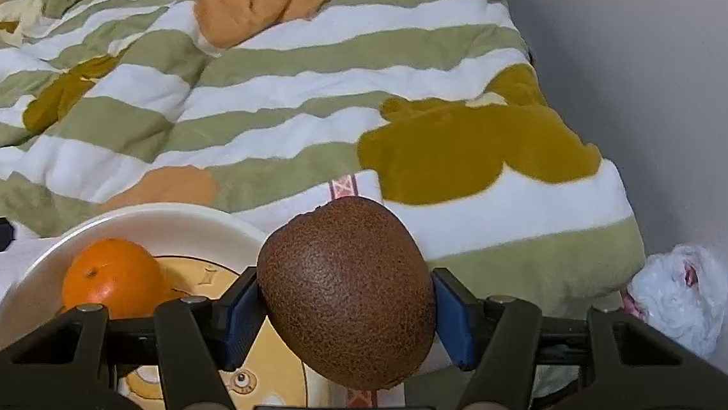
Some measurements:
**Which direction should the kiwi at (346, 285) be nudged, right or left, to bring it sideways toward the big orange at (115, 274) in the picture?
[a] right [b] left**
[b] left

**Someone sharing the camera's viewpoint is told to glance toward the big orange at (115, 274). With 12 o'clock straight ahead, should they glance nearer 9 o'clock or 3 o'clock?
[a] 3 o'clock [b] 9 o'clock**
[b] 9 o'clock

**Suppose a lens blur is added that grows stronger with distance from the camera. Which of the big orange at (115, 274) or the kiwi at (346, 285) would be less blurred?
[a] the kiwi [b] the big orange**
[a] the kiwi

